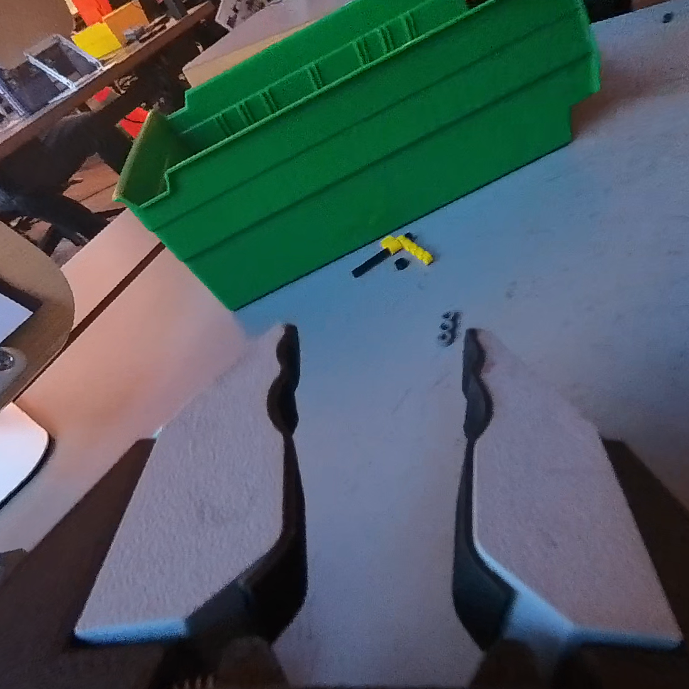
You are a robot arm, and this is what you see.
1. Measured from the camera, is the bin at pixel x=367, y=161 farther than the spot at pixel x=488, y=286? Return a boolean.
True
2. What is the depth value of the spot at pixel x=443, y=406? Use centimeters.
23
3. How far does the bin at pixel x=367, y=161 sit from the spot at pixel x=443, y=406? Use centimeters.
17
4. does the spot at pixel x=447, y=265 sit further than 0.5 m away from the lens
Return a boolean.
False
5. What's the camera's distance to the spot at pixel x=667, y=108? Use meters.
0.32
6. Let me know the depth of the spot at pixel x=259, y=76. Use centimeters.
46
